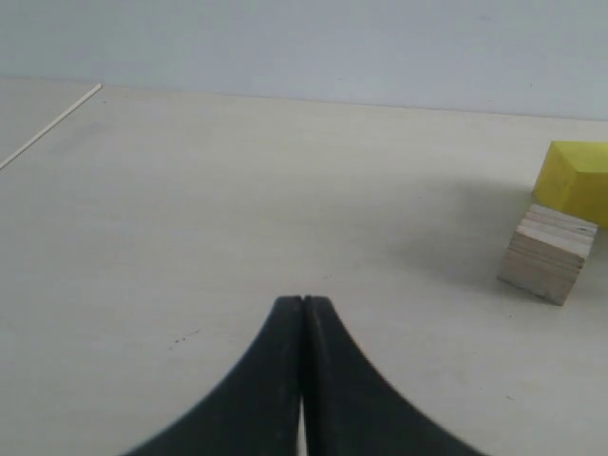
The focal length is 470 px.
smaller bare wooden cube (x, y): (550, 251)
the bright yellow cube camera distance (cm): 41.1
